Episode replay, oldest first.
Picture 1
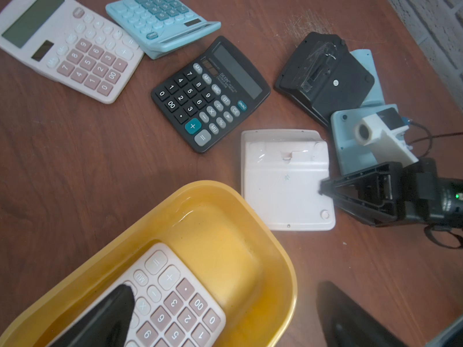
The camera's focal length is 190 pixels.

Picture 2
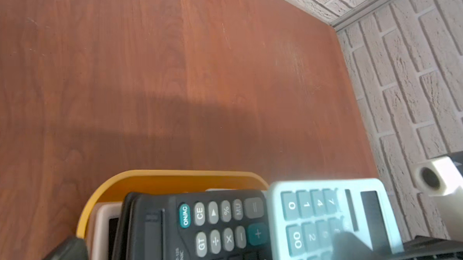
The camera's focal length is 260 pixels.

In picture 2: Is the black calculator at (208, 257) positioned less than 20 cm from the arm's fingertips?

Yep

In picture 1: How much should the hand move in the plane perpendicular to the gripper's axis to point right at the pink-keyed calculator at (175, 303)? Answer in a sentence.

The sideways and vertical offset from the gripper's axis to the pink-keyed calculator at (175, 303) is 5.4 cm left and 11.5 cm down.

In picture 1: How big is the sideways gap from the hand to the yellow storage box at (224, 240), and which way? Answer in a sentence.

Compared with the fingertips, the yellow storage box at (224, 240) sits off to the side by 0.3 cm left.

